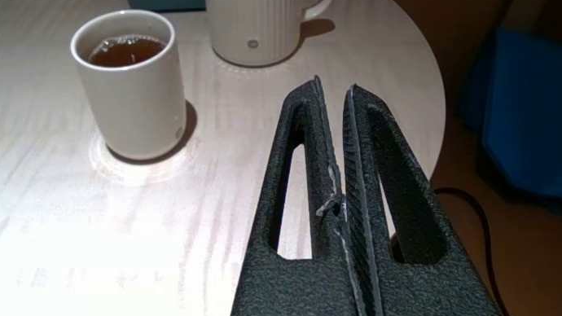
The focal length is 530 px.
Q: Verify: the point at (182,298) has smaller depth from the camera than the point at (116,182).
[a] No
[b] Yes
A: [b]
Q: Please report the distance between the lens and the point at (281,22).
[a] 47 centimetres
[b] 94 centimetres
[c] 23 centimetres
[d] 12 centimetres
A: [a]
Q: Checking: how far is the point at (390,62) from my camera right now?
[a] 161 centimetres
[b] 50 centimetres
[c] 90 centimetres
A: [b]
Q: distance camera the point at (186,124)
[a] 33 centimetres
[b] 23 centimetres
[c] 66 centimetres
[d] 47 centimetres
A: [d]
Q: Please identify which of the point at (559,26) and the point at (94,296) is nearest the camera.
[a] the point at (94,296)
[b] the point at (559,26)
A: [a]
